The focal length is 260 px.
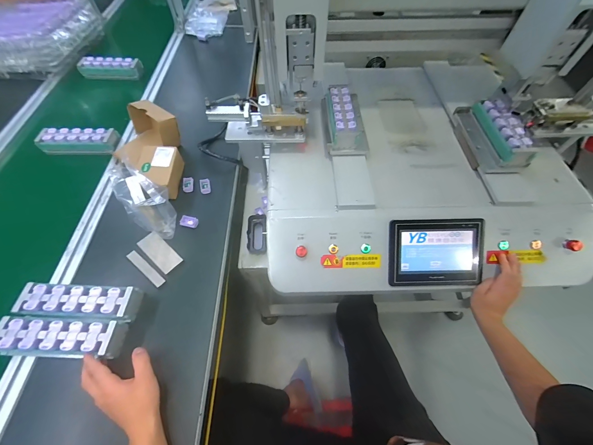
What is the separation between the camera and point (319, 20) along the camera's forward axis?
0.43 m

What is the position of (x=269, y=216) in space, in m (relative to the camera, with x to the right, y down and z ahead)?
(-0.057, -0.013, 0.565)

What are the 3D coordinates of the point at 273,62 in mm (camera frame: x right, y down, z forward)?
(-42, -302, 490)

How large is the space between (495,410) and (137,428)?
51.32 inches

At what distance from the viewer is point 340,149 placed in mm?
618

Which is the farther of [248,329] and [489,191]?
[248,329]

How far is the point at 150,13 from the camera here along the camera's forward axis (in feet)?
4.30

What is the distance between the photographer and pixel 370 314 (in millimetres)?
712

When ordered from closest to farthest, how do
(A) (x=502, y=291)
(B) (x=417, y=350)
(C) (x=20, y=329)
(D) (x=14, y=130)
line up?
(C) (x=20, y=329) → (A) (x=502, y=291) → (D) (x=14, y=130) → (B) (x=417, y=350)

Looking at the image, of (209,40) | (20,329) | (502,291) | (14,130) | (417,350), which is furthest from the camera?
(417,350)

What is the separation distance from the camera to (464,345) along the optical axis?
1112 mm

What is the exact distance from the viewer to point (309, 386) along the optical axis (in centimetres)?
87.9

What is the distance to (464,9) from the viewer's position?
2.077 feet

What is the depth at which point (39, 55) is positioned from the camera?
2.683 feet

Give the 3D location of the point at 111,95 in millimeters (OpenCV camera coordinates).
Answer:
(-761, -522, 1069)

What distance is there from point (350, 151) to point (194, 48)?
2.873 feet

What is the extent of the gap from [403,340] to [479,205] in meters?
0.86

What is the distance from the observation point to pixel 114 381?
1.260 feet

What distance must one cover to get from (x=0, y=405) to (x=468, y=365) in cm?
142.8

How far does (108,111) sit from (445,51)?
126.4 centimetres

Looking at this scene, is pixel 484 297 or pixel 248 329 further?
pixel 248 329

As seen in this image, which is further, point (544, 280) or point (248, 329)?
point (248, 329)

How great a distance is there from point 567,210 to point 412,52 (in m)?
0.62
